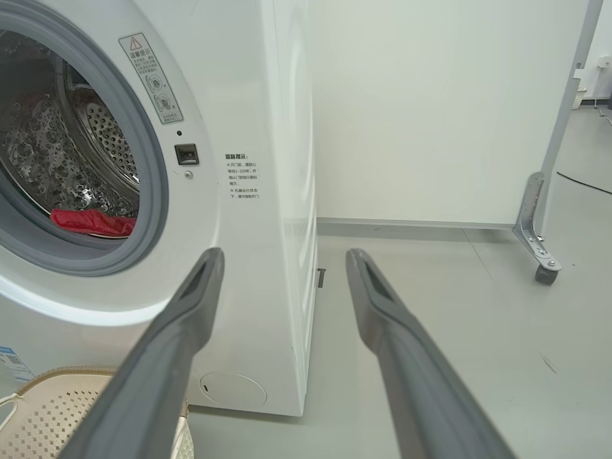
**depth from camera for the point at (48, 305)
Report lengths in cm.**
41.4 cm

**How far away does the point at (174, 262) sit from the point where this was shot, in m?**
0.363 m

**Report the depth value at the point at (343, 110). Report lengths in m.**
0.770 m

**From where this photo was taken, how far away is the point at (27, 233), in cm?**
38.3 cm

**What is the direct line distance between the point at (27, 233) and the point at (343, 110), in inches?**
26.5 in

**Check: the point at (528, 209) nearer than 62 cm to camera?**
No

